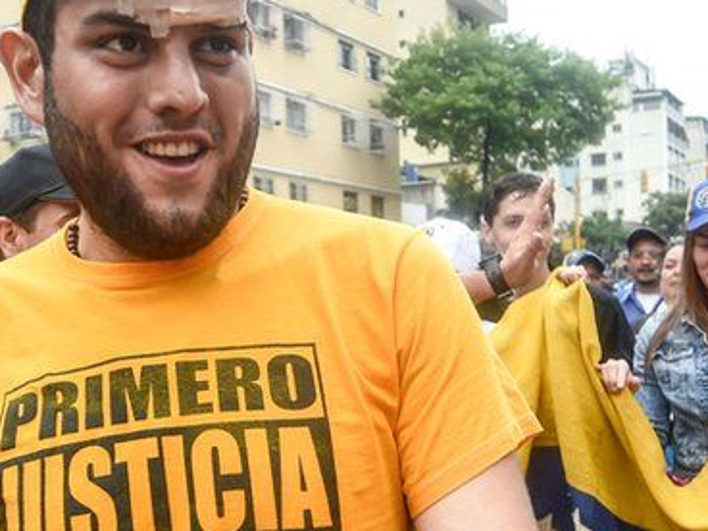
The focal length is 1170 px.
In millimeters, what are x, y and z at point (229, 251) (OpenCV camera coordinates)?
(-172, -20, 1611)

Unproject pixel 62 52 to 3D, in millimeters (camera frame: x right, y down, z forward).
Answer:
(-402, -293, 1590)

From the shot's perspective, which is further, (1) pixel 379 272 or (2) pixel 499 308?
(2) pixel 499 308

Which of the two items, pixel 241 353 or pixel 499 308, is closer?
pixel 241 353

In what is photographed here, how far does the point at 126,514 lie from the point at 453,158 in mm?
41597

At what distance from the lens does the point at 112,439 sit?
1.48 meters

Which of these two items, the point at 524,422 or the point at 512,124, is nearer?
the point at 524,422

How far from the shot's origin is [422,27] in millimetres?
55176

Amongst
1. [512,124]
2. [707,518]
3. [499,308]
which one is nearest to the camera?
[707,518]

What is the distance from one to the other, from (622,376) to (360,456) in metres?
3.00

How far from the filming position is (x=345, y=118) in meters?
43.8

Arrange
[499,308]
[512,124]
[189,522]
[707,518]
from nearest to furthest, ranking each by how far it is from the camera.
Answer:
[189,522] < [707,518] < [499,308] < [512,124]

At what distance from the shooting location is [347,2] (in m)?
44.4

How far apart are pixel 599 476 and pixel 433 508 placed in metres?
3.09

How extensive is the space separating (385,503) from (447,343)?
0.72ft

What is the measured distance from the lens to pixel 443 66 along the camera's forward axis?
41377mm

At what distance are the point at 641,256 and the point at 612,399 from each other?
5.38 metres

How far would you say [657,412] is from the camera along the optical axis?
15.0 ft

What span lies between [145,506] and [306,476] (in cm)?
20

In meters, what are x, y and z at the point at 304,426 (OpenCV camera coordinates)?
(-0.06, 0.20, 1.47)

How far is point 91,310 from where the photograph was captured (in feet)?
5.21

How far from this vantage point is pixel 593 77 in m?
41.3

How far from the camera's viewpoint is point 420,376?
1.52m
